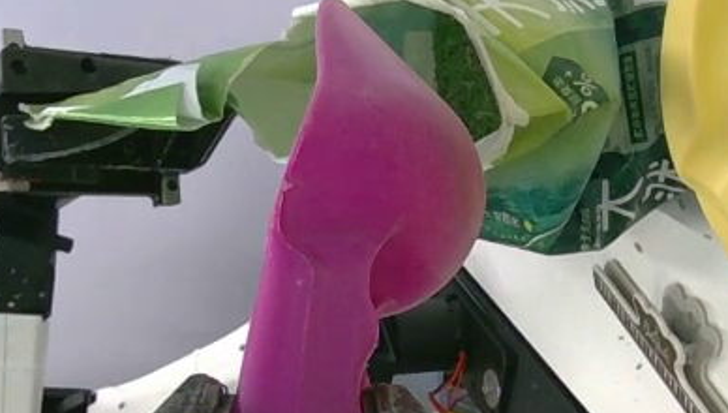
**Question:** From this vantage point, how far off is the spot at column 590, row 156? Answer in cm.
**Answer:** About 31.8 cm

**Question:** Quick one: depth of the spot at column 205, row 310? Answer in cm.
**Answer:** About 94.7 cm

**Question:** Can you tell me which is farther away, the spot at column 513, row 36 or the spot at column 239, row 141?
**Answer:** The spot at column 239, row 141

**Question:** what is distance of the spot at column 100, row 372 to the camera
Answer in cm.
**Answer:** About 94.1 cm

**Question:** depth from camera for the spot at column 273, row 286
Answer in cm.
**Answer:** About 13.6 cm

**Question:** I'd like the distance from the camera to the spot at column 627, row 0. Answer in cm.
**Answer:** About 35.7 cm

